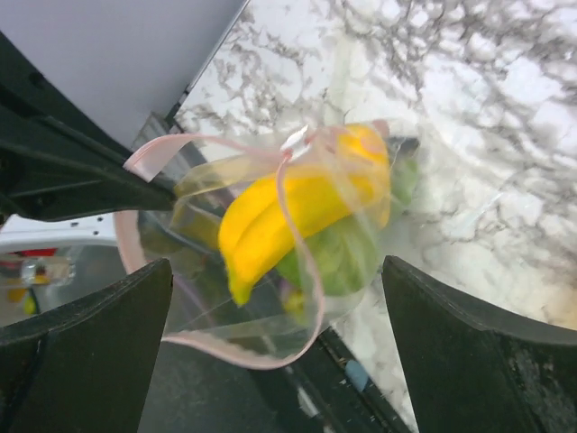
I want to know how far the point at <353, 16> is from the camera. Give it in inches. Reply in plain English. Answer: The depth of the point at <353, 16> is 19.5 inches.
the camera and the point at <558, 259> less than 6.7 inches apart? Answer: no
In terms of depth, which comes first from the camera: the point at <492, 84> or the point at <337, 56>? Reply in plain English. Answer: Between the point at <492, 84> and the point at <337, 56>, the lens is nearest to the point at <492, 84>.
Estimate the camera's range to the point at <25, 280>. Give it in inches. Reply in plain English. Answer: The distance from the camera to the point at <25, 280> is 29.7 inches.
